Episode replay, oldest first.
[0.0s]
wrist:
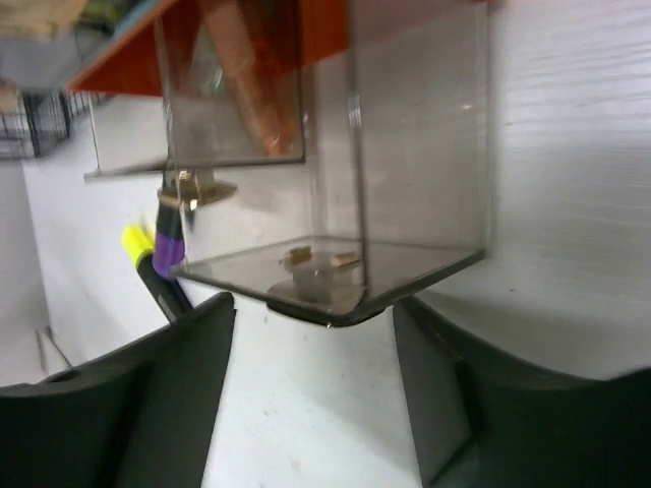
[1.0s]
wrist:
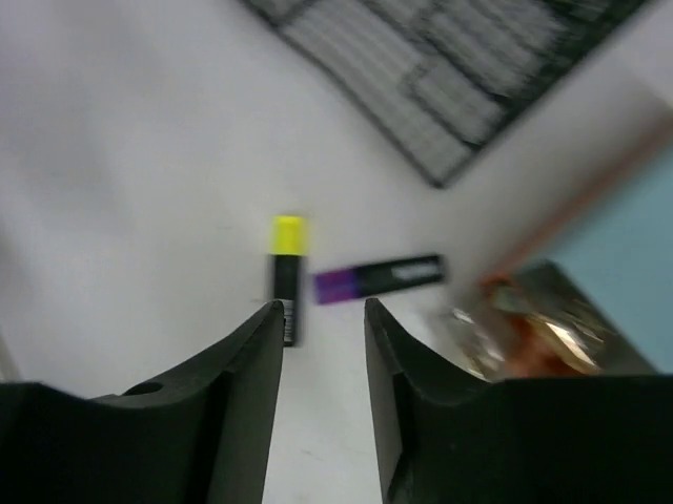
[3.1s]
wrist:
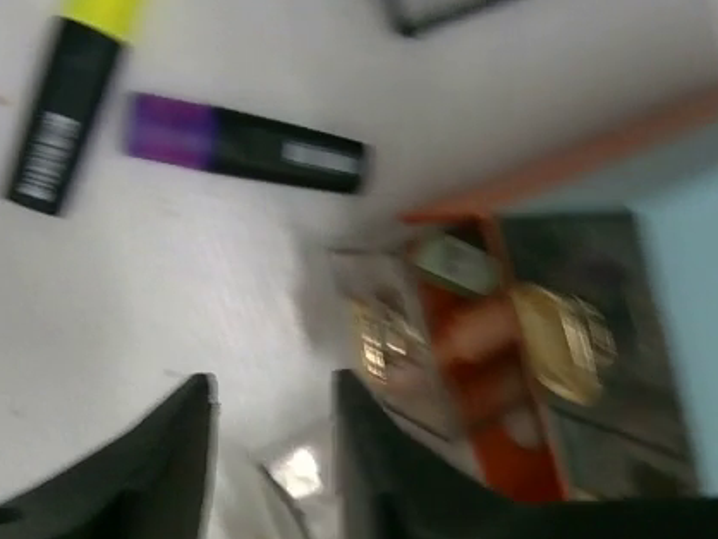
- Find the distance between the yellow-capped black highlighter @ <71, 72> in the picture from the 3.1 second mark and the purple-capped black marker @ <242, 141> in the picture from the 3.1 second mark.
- 7.0 cm.
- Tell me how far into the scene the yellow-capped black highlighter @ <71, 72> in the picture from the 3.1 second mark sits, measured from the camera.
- 25.0 cm.
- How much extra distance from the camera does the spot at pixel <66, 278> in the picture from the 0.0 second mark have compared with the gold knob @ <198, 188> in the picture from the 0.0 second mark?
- 40.6 cm.
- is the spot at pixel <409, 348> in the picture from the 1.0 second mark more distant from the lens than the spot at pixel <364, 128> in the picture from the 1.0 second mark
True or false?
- False.
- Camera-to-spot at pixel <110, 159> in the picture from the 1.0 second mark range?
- 37.2 cm.
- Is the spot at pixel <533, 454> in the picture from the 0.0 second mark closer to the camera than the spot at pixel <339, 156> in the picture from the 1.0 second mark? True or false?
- True.
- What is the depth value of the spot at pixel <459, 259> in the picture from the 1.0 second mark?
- 33.3 cm.
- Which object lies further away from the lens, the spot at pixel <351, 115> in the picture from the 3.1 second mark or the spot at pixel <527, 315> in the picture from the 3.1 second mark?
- The spot at pixel <351, 115> in the picture from the 3.1 second mark.
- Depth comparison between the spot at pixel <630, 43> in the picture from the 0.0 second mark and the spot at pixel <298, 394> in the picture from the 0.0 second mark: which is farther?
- The spot at pixel <298, 394> in the picture from the 0.0 second mark.
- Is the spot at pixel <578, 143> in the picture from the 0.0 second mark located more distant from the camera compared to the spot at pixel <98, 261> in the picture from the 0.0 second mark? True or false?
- False.
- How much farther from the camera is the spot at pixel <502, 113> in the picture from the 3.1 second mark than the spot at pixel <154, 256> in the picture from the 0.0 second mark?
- 5.9 cm.
